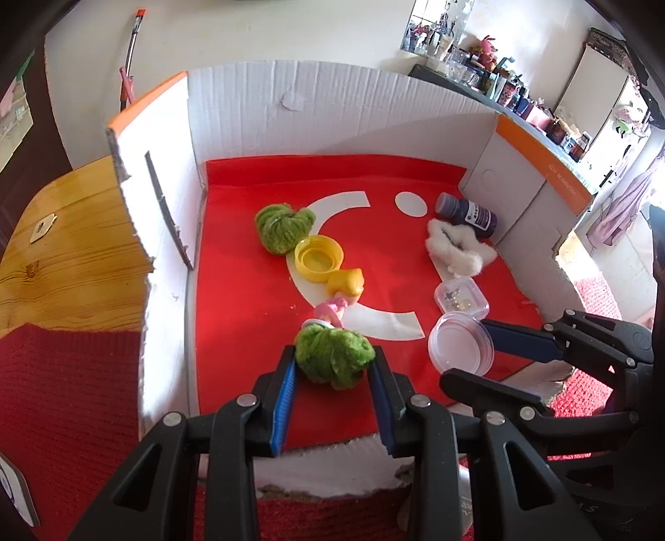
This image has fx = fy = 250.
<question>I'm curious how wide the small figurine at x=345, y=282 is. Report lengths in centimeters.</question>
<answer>2.1 centimeters</answer>
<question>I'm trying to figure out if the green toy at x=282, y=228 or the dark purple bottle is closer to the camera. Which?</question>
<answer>The green toy</answer>
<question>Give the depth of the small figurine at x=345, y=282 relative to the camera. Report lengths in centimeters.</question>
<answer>14.1 centimeters</answer>
